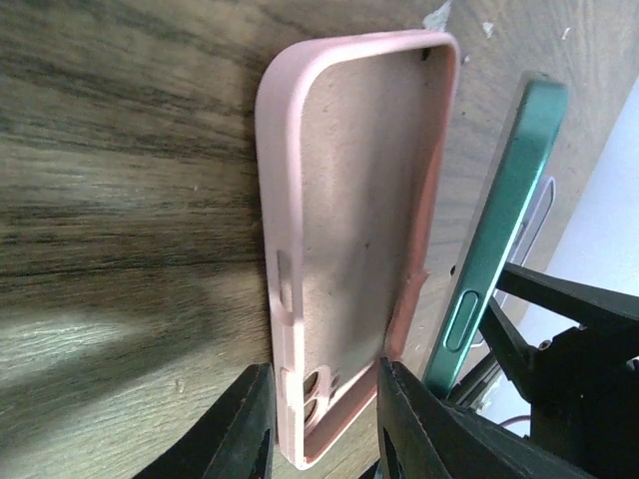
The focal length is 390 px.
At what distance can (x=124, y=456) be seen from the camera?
94mm

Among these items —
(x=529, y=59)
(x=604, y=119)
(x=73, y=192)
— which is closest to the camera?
(x=73, y=192)

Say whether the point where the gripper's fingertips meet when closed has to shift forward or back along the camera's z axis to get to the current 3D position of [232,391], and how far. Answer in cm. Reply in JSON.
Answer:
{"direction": "back", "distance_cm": 2.0}

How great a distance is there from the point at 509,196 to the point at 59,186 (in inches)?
3.09

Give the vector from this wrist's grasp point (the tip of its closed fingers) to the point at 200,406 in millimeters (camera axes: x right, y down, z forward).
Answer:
(-35, 11, 13)

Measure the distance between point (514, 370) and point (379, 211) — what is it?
0.103 metres

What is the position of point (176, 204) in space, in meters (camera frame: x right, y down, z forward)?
(-0.029, -0.008, 0.078)

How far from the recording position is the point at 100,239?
6.9cm

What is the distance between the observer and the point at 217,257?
0.092 m

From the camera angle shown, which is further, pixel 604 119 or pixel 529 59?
pixel 604 119

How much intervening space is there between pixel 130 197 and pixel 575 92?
1.158 feet

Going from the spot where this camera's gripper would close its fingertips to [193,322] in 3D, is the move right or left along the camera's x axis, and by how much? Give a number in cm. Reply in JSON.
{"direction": "left", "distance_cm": 3.2}

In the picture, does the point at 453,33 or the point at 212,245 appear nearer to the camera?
the point at 212,245

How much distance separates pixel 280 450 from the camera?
155mm

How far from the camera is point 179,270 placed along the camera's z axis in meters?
0.085

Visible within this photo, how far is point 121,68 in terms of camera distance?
0.061 meters

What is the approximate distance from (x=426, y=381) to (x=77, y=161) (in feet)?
0.295

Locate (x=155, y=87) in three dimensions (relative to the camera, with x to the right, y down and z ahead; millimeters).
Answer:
(-29, -26, 66)

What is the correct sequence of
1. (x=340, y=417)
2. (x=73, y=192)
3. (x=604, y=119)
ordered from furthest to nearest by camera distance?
(x=604, y=119), (x=340, y=417), (x=73, y=192)

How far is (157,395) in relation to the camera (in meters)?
0.094

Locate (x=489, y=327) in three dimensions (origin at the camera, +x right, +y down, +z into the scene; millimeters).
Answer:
(72, 37, 169)

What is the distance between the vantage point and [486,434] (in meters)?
0.092

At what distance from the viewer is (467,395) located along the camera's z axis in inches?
19.19

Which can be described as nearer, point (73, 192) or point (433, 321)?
point (73, 192)

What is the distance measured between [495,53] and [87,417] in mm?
190

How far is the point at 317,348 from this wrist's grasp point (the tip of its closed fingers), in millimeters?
43
